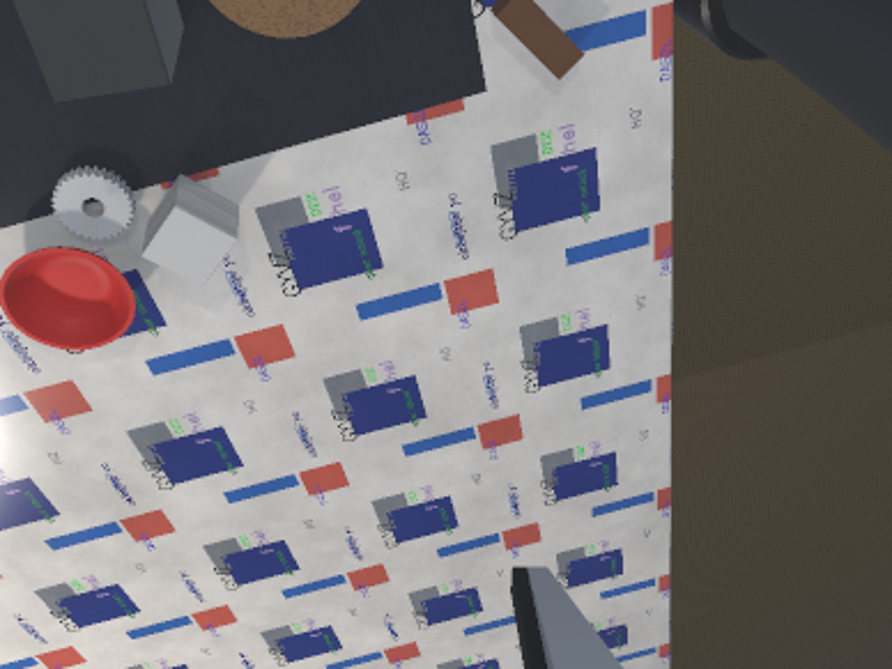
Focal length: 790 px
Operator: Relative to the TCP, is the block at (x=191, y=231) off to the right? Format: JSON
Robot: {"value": false}
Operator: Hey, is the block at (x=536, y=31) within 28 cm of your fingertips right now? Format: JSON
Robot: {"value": false}
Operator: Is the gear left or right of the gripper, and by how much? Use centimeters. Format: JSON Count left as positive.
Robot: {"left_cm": 14.9}
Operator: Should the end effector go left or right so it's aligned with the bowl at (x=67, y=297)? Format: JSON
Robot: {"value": "left"}
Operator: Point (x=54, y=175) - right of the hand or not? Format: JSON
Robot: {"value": false}
